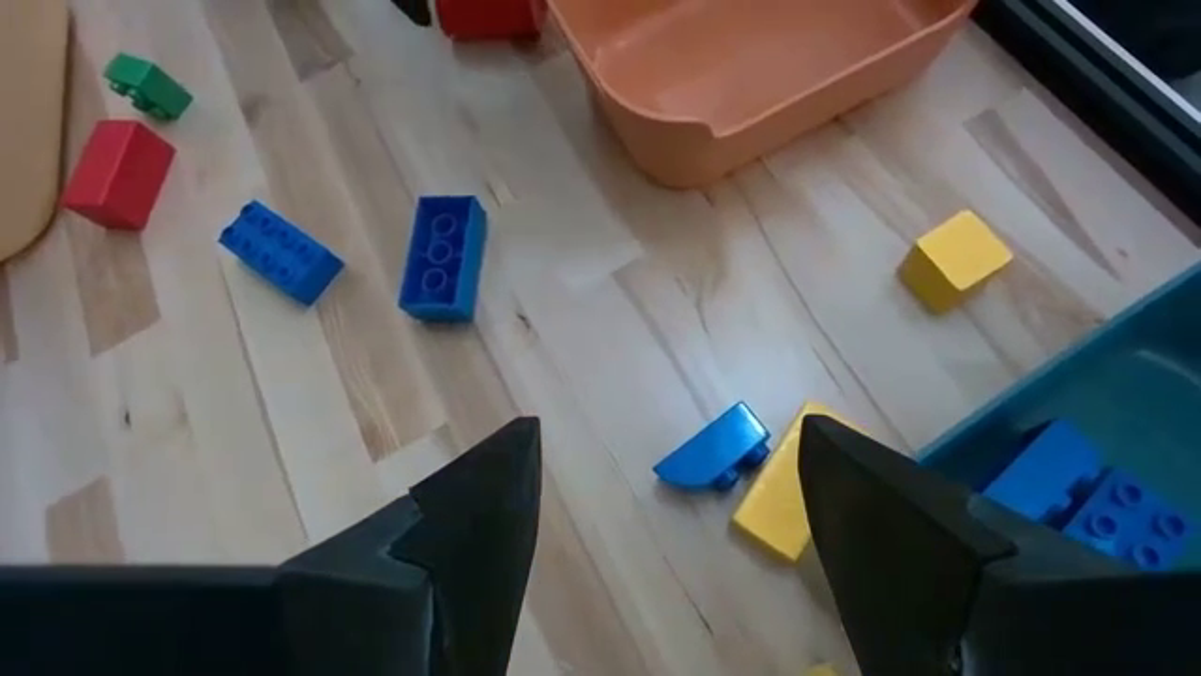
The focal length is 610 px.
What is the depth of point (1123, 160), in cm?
29.9
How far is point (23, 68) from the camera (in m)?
0.390
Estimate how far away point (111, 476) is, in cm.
32.9
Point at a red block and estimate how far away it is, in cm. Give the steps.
Pixel: (119, 177)
Opposite edges: (97, 224), (142, 124)
Apparent span = √((142 − 97)² + (224 − 124)²) = 110 px
True span ≈ 6.7 cm
Distance = focal length × true span ÷ apparent span = 610 × 6.7 ÷ 110 = 37.2 cm
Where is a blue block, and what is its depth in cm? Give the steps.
Pixel: (289, 260)
Opposite edges: (236, 219), (326, 286)
Apparent span = √((326 − 236)² + (286 − 219)²) = 112 px
True span ≈ 6.7 cm
Distance = focal length × true span ÷ apparent span = 610 × 6.7 ÷ 112 = 36.5 cm
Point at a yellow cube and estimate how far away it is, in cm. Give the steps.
Pixel: (961, 254)
Opposite edges: (928, 233), (974, 288)
Apparent span = √((974 − 928)² + (288 − 233)²) = 72 px
True span ≈ 3.1 cm
Distance = focal length × true span ÷ apparent span = 610 × 3.1 ÷ 72 = 26.3 cm
